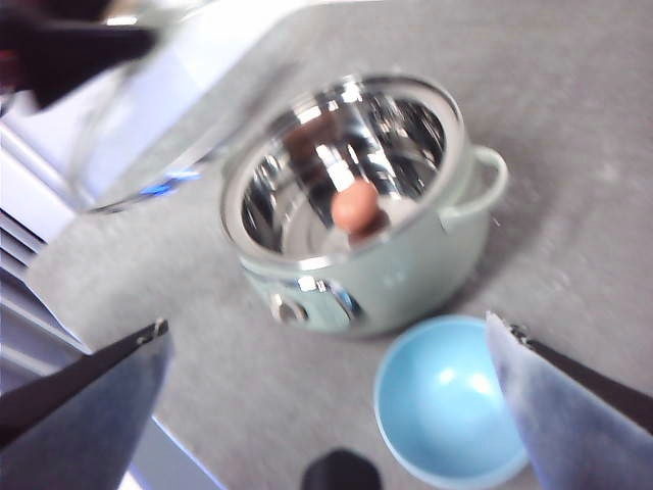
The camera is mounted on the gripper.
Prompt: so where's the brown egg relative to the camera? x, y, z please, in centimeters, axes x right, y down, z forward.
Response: (1.9, -3.8, 44.6)

